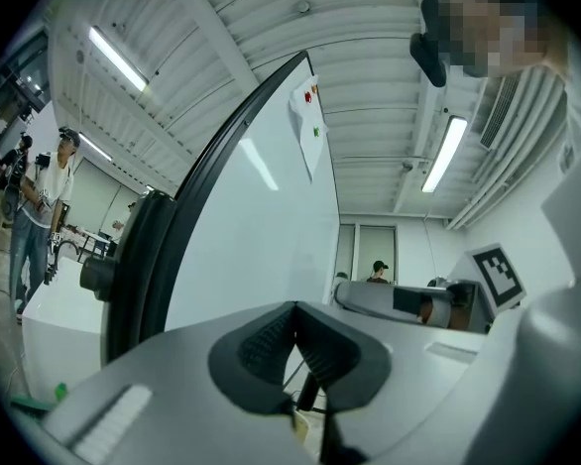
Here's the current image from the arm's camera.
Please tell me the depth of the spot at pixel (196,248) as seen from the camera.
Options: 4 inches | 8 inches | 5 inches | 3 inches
4 inches
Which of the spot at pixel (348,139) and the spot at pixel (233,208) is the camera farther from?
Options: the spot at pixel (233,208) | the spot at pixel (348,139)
the spot at pixel (348,139)
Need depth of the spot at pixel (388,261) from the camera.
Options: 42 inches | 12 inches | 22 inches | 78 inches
78 inches
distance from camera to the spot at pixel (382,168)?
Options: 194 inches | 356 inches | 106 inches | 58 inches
58 inches
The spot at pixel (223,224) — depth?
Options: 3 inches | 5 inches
5 inches
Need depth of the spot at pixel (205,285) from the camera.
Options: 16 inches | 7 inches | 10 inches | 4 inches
4 inches
